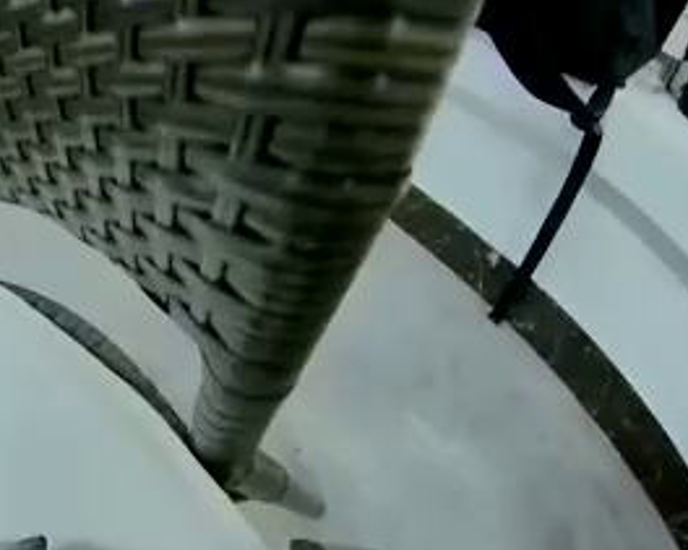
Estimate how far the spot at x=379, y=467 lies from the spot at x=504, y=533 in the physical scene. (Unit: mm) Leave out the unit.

218

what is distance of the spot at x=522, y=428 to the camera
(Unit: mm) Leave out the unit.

640

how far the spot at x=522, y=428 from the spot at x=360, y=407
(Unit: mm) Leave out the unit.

273

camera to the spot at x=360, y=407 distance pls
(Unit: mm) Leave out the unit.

591

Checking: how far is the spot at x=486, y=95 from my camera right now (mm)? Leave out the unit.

603

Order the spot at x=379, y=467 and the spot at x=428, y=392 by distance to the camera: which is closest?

spot at x=379, y=467

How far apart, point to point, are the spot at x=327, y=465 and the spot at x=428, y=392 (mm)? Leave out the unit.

200

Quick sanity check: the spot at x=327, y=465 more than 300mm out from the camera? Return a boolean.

true

